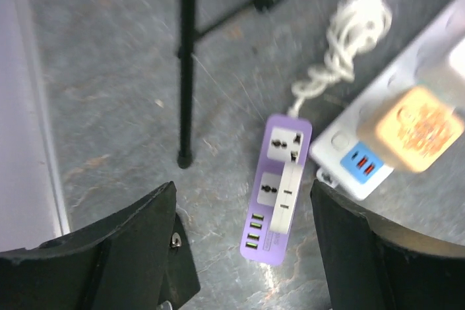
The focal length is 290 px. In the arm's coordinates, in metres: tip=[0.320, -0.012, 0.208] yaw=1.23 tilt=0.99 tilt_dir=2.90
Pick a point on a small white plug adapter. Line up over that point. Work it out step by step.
Small white plug adapter: at (287, 197)
Where the gripper would land: (266, 185)
Offset right in the image ≈ 0.021 m
Offset up in the image ≈ -0.009 m
Image right, in the arm's axes = (cos(yaw), sin(yaw)) = (cos(1.23), sin(1.23)) = (0.334, 0.942)
Image up, in the arm's axes = (-sin(yaw), cos(yaw)) = (-0.942, 0.334)
Move = offset right · image right + offset up · image up = 0.021 · (0.334, 0.942) + (-0.009) · (-0.942, 0.334) = (0.015, 0.017) m
Goal = tip + move = (0.320, -0.012) + (0.015, 0.017) = (0.335, 0.005) m
Distance to move = √(0.015² + 0.017²) = 0.023 m
Already lined up (within 0.02 m)? 0.023 ≥ 0.02, so no
